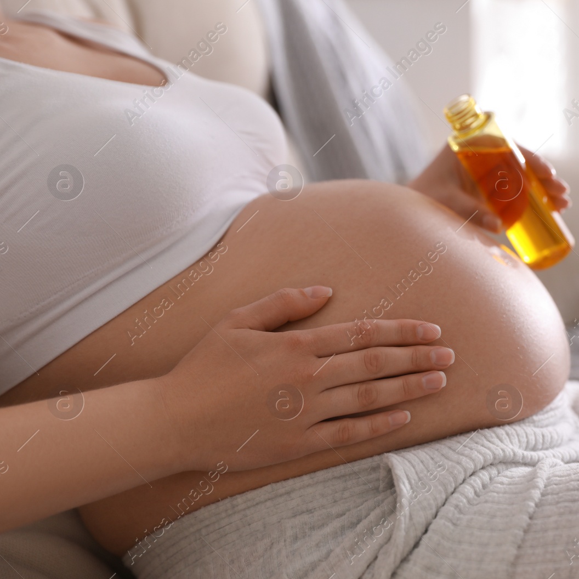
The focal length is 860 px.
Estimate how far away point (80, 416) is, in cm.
42.9
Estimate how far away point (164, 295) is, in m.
0.497
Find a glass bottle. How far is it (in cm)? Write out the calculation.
Location: (507, 185)
Endpoints: (454, 99), (556, 260)
Apparent size = sqrt((556 - 454)^2 + (260 - 99)^2) = 191 px
Physical size ≈ 13.0 cm
Depth = focal length * physical size / apparent size = 860 * 13.0 / 191 = 58.5 cm
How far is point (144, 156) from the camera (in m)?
0.509
